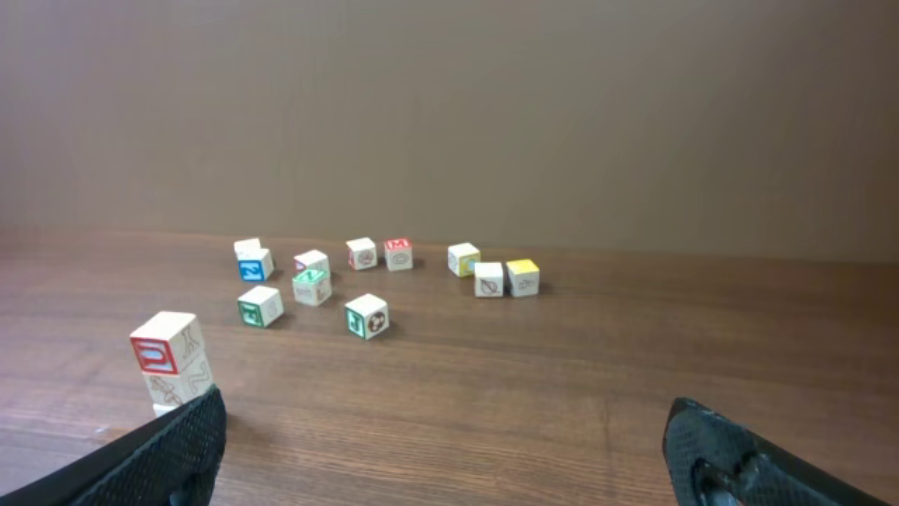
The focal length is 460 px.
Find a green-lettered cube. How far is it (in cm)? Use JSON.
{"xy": [311, 281], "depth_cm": 49.5}
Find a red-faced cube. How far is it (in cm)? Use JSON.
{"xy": [166, 339], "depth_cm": 29.5}
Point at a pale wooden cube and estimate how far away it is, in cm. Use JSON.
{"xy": [367, 308], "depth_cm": 44.3}
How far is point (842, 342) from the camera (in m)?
0.423
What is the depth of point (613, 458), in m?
0.311
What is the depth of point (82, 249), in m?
0.662
